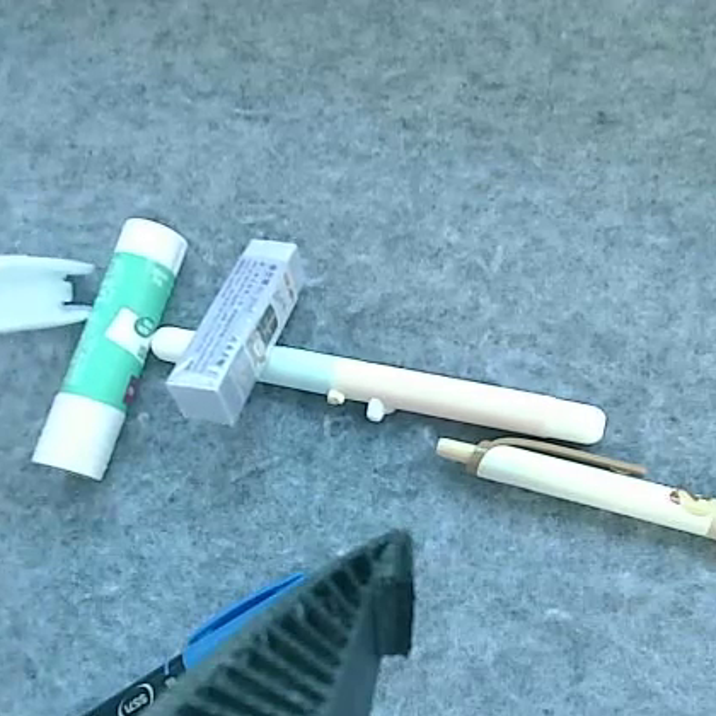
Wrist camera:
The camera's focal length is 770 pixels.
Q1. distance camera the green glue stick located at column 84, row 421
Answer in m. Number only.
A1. 0.221

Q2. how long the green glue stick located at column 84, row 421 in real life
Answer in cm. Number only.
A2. 7.9

